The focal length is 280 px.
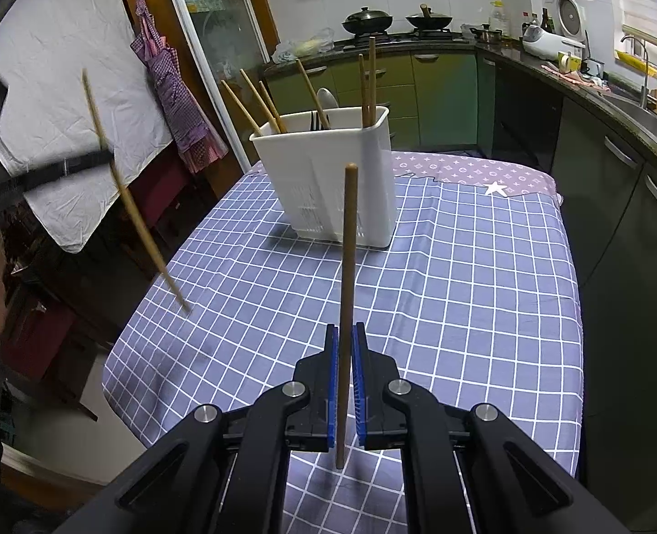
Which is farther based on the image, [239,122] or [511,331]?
[239,122]

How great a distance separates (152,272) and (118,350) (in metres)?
1.556

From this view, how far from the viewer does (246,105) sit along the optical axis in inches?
49.65

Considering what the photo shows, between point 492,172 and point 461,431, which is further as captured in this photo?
point 492,172

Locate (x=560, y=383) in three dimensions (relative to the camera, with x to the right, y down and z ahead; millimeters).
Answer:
(214, 109, 176)

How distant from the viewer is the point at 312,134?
239 millimetres

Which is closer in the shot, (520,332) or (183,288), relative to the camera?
(520,332)

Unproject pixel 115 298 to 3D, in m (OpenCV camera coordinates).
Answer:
(-1.496, 0.221, 1.538)

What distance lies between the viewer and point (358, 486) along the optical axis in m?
0.178

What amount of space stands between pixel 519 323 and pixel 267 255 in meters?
0.321

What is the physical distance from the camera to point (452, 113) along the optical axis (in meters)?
1.440

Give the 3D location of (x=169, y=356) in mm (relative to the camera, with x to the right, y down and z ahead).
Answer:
(-207, 115, 308)

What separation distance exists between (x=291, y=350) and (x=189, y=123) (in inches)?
48.81

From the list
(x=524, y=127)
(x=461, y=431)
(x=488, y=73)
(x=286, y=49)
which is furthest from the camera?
(x=286, y=49)

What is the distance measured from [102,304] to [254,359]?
1.954 m

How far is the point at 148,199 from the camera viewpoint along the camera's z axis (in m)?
1.159

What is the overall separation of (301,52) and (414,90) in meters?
0.769

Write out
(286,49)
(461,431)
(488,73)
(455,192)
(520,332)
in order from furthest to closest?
(286,49), (488,73), (455,192), (520,332), (461,431)

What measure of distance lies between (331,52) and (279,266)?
1637 mm

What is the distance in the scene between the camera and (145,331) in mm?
349

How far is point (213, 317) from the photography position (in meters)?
0.334

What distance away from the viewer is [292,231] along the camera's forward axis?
1.318ft

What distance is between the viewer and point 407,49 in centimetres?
117.4
